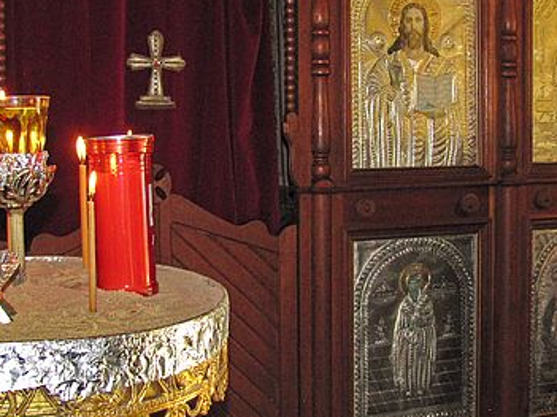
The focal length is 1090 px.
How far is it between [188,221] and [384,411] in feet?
3.94

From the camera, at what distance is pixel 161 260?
4.54m

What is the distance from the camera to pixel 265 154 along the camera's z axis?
4.65 m

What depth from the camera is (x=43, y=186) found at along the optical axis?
236 cm

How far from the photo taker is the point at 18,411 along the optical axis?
196 cm

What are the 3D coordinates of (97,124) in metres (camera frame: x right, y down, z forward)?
(-0.71, -0.33, 4.36)

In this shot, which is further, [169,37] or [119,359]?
[169,37]

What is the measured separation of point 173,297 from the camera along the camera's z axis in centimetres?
227

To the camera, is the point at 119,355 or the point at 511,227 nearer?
the point at 119,355

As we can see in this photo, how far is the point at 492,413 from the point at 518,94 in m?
1.45

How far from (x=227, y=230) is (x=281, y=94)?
0.65 meters

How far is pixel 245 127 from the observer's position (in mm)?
4562

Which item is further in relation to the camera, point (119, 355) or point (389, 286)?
point (389, 286)

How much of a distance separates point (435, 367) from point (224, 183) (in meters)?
1.25

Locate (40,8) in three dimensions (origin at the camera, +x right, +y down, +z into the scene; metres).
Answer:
(-0.92, -0.78, 4.29)

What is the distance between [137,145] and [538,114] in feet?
9.77

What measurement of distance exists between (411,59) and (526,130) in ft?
2.10

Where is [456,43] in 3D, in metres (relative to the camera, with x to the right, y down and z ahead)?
(0.79, -0.73, 4.74)

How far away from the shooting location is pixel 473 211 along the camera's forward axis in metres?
4.79

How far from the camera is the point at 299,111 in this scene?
14.9 feet

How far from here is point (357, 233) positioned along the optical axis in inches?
182
